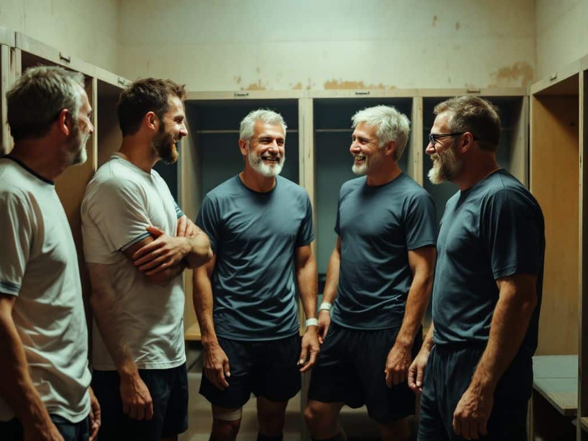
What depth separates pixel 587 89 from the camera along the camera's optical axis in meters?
2.19

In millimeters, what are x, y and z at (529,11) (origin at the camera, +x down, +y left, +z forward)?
(-1255, -1411, 3598)

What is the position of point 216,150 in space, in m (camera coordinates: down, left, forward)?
(-0.44, 0.49, 3.70)

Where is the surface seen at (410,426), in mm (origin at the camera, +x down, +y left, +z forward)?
(1082, -611, 3119)

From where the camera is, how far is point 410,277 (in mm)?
2473

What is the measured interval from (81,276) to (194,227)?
439 mm

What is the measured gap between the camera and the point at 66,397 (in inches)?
55.1

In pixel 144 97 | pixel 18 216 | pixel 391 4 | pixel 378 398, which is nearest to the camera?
pixel 18 216

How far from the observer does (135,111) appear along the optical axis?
1.95 metres

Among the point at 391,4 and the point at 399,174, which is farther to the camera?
the point at 391,4

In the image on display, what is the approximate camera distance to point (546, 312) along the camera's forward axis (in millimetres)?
3075

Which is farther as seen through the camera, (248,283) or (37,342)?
(248,283)

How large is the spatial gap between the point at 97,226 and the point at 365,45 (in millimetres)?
2375

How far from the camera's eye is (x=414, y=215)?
243 centimetres

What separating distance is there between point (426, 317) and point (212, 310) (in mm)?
1610

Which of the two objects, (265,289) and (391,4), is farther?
(391,4)

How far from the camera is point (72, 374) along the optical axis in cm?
141

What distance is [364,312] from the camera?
2.43 m

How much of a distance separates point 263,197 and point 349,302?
1.89ft

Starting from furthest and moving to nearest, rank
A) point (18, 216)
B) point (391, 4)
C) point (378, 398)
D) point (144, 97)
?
point (391, 4) → point (378, 398) → point (144, 97) → point (18, 216)

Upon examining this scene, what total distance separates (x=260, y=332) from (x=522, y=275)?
1.09m

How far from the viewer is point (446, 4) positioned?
142 inches

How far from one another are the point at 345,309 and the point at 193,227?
758mm
